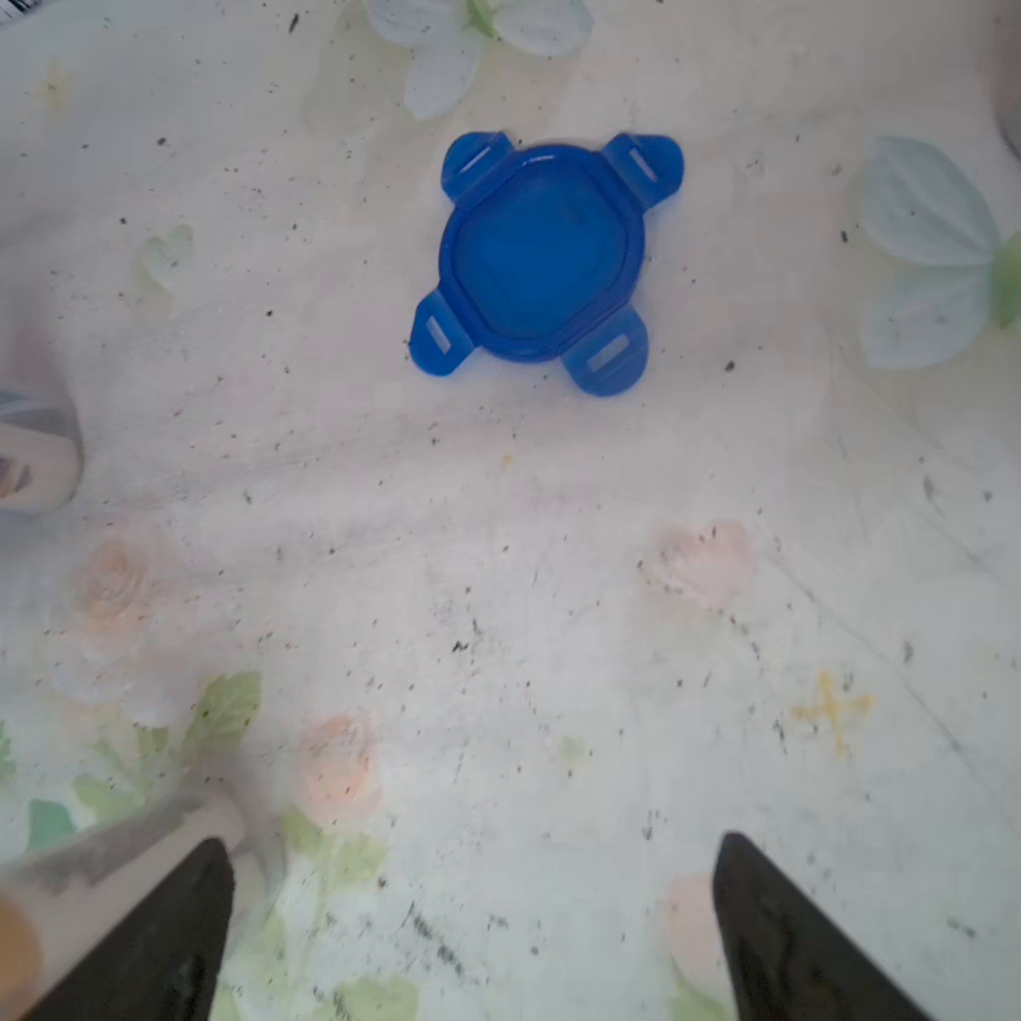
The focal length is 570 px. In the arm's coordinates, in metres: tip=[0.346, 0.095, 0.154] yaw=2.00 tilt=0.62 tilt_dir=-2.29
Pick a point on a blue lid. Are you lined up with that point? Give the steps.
Blue lid: at (543, 236)
Where the gripper would land if lowered vertically: (572, 702)
Offset right in the picture ≈ -0.009 m
Offset up in the picture ≈ 0.184 m
Picture right, in the arm's axes = (cos(yaw), sin(yaw)) = (cos(2.00), sin(2.00)) = (-0.416, 0.909)
Picture up, in the arm's axes = (-sin(yaw), cos(yaw)) = (-0.909, -0.416)
Move = offset right × picture right + offset up × picture up = -0.009 × (-0.416, 0.909) + 0.184 × (-0.909, -0.416) = (-0.164, -0.085) m
Target = tip + move = (0.346, 0.095) + (-0.164, -0.085) = (0.182, 0.010) m
Length of the move = √((-0.164)² + (-0.085)²) = 0.185 m
Lined up (within 0.02 m)? 0.185 ≥ 0.02, so no
